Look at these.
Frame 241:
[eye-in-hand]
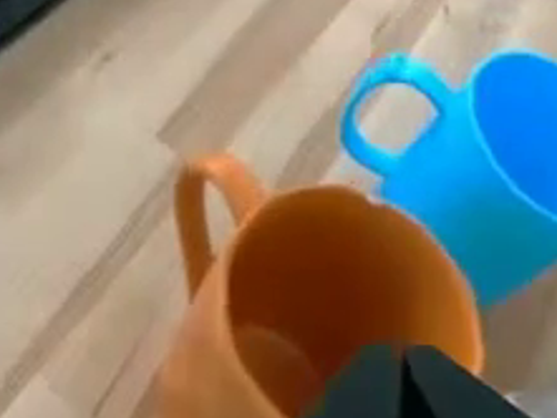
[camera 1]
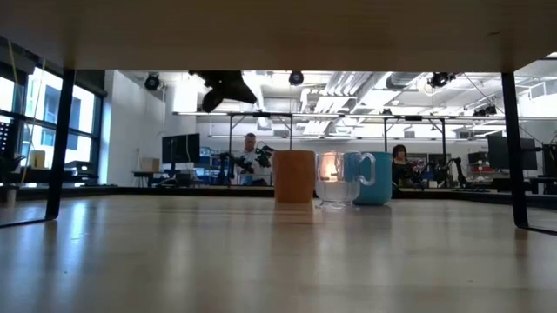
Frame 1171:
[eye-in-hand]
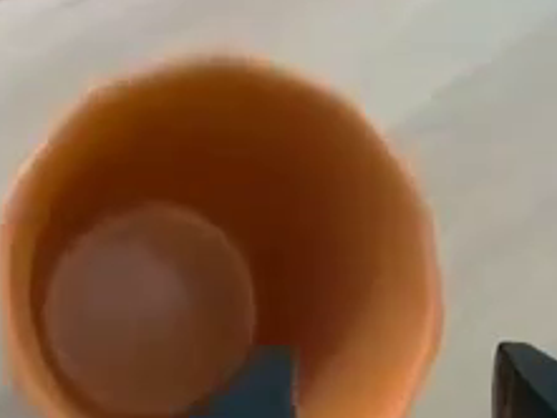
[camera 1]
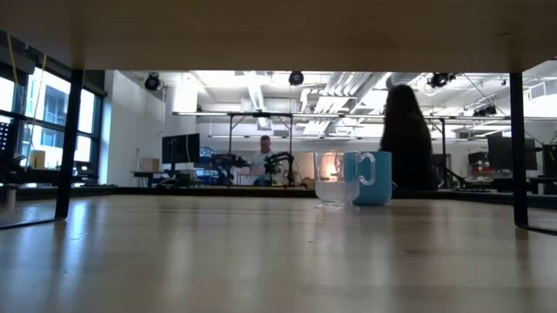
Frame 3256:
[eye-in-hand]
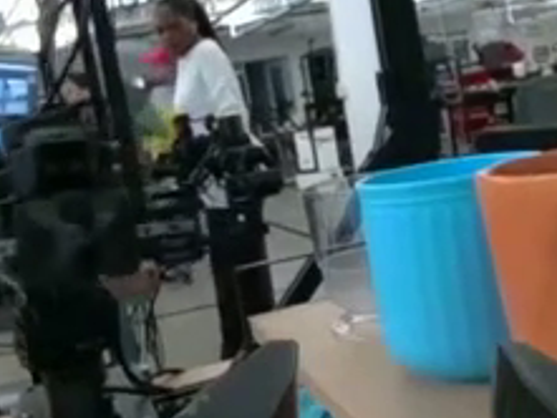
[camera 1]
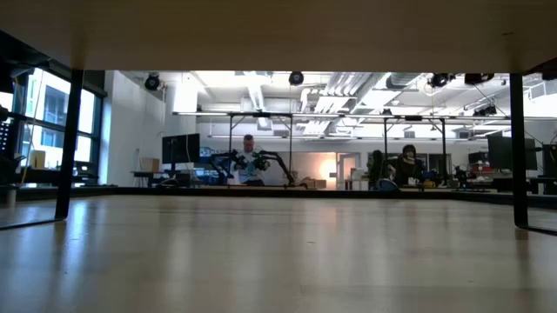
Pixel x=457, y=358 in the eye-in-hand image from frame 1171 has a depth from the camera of 0.290 m.
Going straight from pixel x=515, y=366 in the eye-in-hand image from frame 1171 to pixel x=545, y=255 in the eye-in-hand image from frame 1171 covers 0.228 m.
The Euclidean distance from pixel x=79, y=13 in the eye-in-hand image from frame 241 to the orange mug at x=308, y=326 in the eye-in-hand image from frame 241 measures 0.180 m.
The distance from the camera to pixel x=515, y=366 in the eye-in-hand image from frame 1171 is 0.094 m.
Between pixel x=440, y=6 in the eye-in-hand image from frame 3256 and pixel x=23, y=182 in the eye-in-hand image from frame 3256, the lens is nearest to pixel x=23, y=182 in the eye-in-hand image from frame 3256.
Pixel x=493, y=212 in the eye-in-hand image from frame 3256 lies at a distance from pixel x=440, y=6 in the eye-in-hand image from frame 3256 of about 5.097 m.
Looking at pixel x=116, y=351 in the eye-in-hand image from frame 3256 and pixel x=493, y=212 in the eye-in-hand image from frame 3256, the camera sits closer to pixel x=493, y=212 in the eye-in-hand image from frame 3256.
